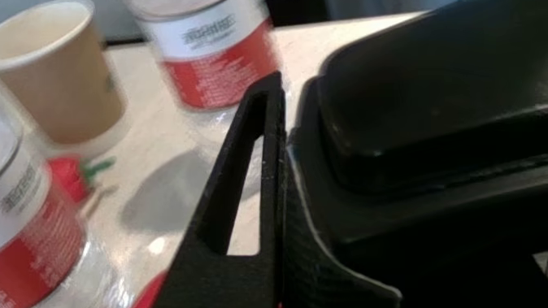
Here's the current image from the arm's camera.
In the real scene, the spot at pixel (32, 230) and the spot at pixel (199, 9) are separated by 12.2 cm, point to point.
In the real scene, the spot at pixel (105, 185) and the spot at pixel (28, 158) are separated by 15.2 cm, point to point.
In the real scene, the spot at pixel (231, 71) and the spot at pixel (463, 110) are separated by 21.1 cm, point to point.
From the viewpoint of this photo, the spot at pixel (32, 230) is 20.6 cm away.
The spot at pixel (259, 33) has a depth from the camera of 27.4 cm.
